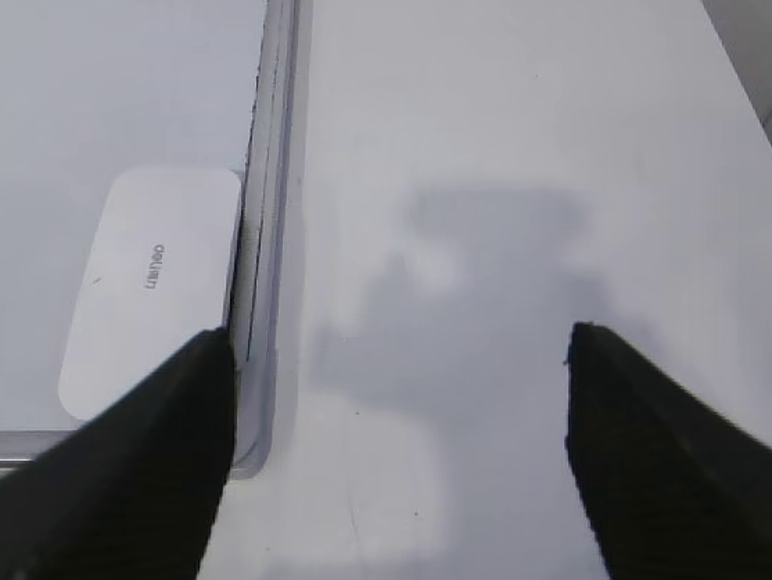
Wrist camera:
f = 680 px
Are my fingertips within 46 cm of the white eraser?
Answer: Yes
